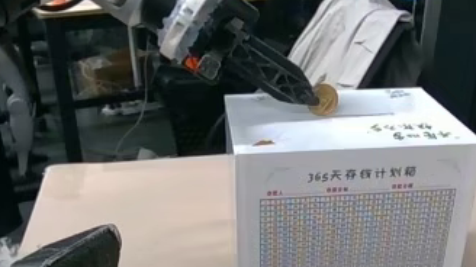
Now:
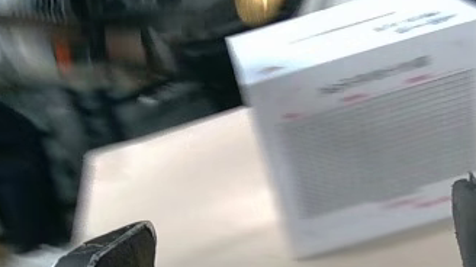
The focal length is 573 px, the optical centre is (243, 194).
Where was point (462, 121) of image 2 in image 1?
[434, 234]
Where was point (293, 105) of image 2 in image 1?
[279, 183]
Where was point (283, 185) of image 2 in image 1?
[249, 257]
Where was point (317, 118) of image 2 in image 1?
[299, 201]
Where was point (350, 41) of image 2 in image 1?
[347, 132]
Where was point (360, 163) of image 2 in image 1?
[329, 253]
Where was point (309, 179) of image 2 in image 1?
[276, 257]
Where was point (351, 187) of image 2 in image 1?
out of view
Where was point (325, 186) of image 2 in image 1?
out of view
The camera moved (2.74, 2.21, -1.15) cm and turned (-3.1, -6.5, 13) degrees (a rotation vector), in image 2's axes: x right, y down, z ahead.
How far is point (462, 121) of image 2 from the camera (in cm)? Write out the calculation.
Match in image 1: (434, 234)
Lens distortion: small
Corrected for the turn = (434, 234) rotated by (3.1, 6.5, -13) degrees = (510, 151)
Shift in x = 510 - 462 = 48 px
Pixels from centre = 510 - 243 = 267 px
Depth = (focal length × move right - pixels from centre × move ahead) / shift = (573 × 2.74 - 267 × (-1.15)) / 48 = (1570.02 - (-307.05)) / 48 = 1877.07 / 48 = 39.1 cm
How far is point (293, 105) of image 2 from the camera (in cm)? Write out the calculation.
Match in image 1: (279, 183)
Lens distortion: small
Corrected for the turn = (279, 183) rotated by (3.1, 6.5, -13) degrees = (338, 136)
Shift in x = 338 - 293 = 45 px
Pixels from centre = 338 - 243 = 95 px
Depth = (focal length × move right - pixels from centre × move ahead) / shift = (573 × 2.74 - 95 × (-1.15)) / 45 = (1570.02 - (-109.25)) / 45 = 1679.27 / 45 = 37.3 cm
